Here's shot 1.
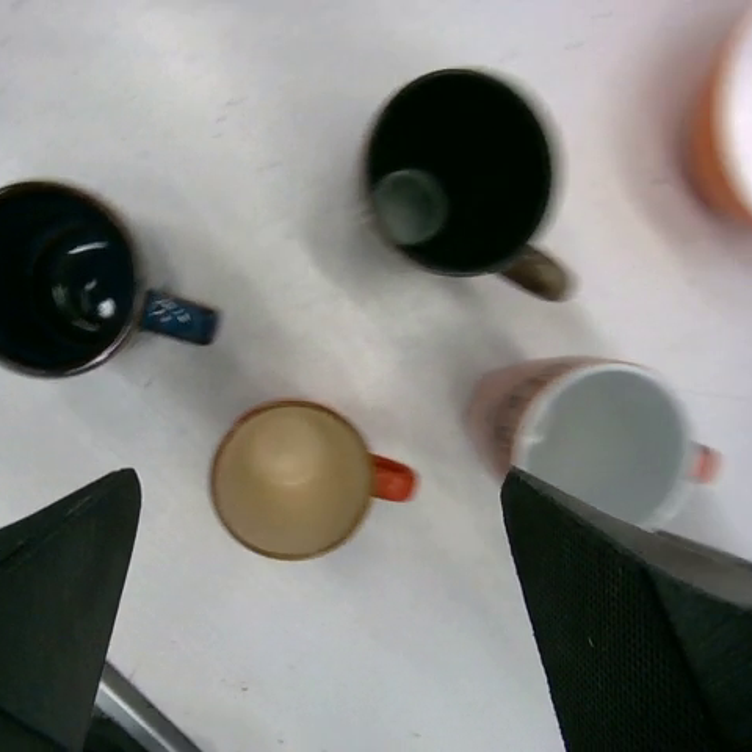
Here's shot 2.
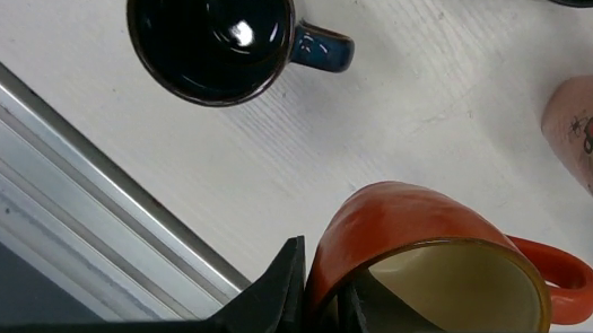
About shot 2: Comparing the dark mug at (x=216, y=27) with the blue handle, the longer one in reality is the dark mug.
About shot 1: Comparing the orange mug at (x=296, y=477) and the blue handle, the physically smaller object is the blue handle.
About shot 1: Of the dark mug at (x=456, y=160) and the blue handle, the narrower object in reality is the blue handle.
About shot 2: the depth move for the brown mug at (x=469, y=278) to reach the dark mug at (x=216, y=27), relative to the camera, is farther
